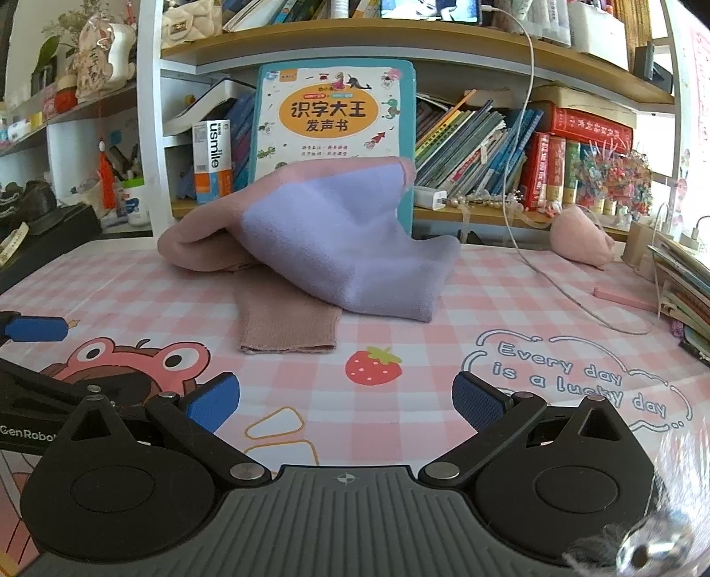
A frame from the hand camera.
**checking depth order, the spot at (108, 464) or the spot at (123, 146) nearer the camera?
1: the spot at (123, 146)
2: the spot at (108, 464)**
2

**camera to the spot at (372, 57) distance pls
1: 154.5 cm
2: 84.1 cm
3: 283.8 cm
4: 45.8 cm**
4

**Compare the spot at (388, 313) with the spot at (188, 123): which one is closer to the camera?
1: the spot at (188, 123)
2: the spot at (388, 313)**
2

